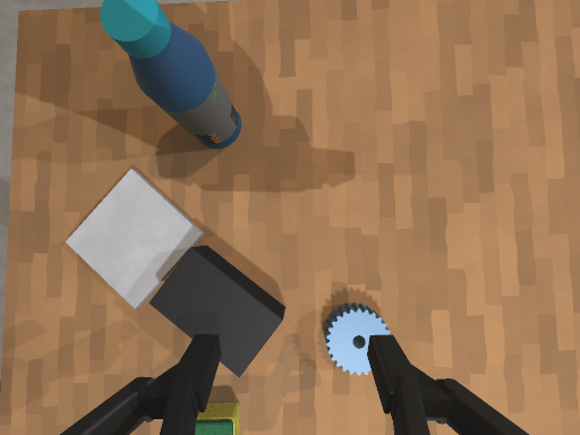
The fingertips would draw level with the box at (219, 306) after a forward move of 8.4 cm.
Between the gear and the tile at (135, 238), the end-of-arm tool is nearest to the gear.
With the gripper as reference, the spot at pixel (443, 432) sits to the right.
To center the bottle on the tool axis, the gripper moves 7.2 cm to the left and 12.2 cm up.
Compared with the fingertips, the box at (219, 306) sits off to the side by 6.3 cm to the left.
